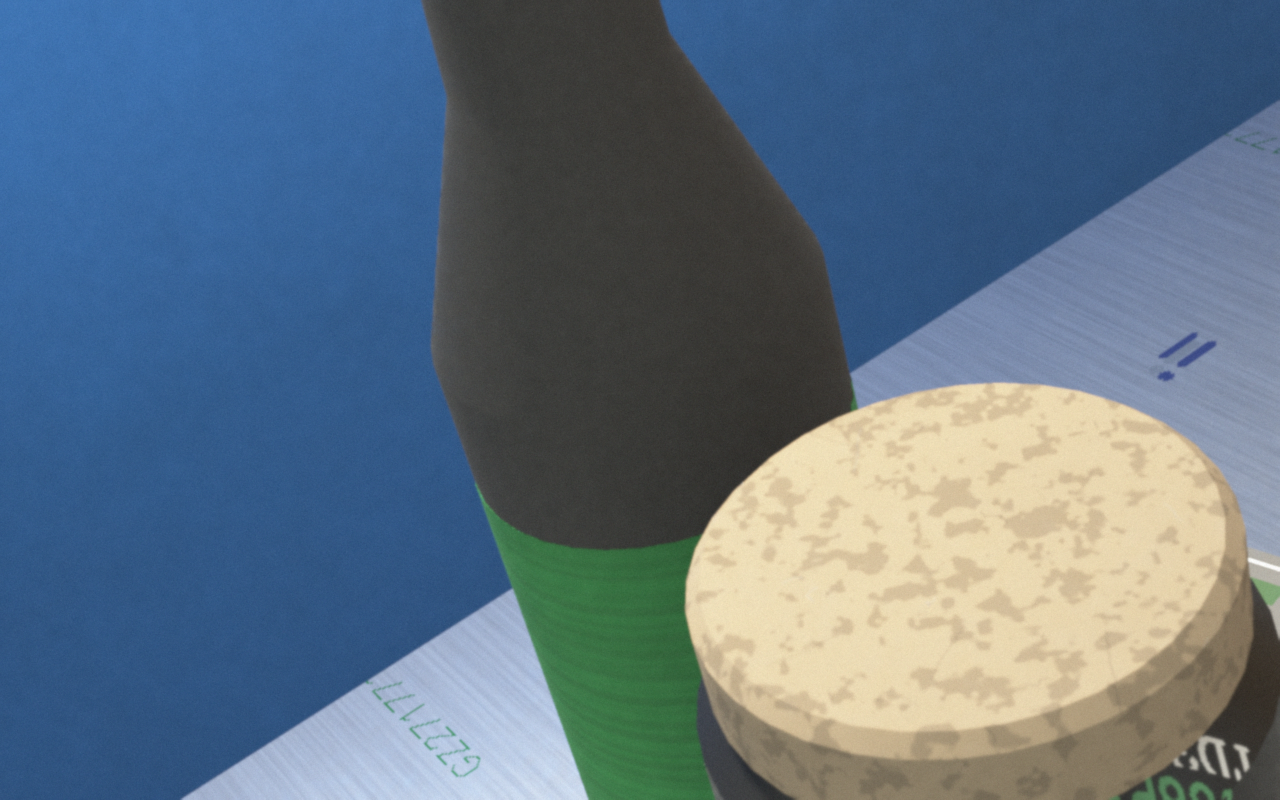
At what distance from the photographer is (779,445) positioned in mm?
299

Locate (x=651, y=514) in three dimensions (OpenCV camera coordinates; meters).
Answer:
(0.002, 0.016, 0.297)

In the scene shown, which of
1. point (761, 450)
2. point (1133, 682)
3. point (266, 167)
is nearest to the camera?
point (1133, 682)

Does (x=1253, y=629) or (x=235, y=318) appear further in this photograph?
(x=235, y=318)

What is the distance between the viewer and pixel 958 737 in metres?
0.211

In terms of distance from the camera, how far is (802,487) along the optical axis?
249mm

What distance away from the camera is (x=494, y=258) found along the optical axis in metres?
0.286

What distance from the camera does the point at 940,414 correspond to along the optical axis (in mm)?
254

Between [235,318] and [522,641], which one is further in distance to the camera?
[235,318]

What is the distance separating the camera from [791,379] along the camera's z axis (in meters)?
0.296

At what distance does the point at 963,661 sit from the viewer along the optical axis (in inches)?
8.62

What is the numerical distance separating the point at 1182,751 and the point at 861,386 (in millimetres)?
300

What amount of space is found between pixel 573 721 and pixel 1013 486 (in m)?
0.119

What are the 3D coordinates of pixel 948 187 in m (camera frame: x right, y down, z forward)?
(0.106, -0.073, 0.720)

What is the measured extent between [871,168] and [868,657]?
1.599 feet

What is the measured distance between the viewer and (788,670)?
0.735ft

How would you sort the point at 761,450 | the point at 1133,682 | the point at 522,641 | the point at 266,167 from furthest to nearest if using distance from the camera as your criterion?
1. the point at 266,167
2. the point at 522,641
3. the point at 761,450
4. the point at 1133,682

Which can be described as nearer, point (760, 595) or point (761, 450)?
point (760, 595)

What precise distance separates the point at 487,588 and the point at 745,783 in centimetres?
43.7

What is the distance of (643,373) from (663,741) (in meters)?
0.069

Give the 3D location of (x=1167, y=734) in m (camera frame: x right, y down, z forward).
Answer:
(0.054, 0.034, 0.216)

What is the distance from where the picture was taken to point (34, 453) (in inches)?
22.10

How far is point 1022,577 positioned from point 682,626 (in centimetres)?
9.0
